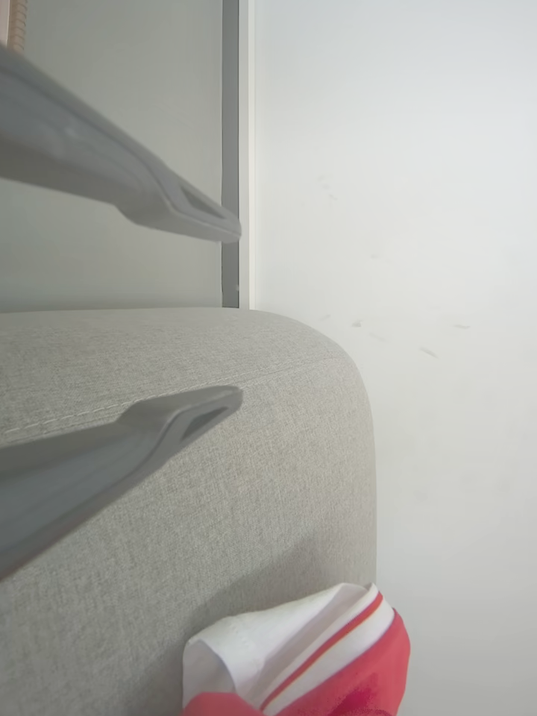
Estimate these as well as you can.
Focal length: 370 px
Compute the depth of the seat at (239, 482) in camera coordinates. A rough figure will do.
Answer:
186 mm.
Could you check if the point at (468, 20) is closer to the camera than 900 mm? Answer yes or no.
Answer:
Yes.
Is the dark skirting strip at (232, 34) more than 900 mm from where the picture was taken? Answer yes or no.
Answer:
No.
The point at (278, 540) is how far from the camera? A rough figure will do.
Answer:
204 mm.
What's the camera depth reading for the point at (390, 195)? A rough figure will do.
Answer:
445 mm.
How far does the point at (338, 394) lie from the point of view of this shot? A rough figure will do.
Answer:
288 mm.
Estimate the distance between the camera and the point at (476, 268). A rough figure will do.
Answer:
405 mm.
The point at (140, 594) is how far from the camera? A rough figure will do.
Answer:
138 mm.
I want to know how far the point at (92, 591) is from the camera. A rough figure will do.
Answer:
125 mm.
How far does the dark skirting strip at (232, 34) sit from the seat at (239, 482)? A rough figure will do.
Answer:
712 mm.
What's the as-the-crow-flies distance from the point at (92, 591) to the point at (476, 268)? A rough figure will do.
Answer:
443 mm.
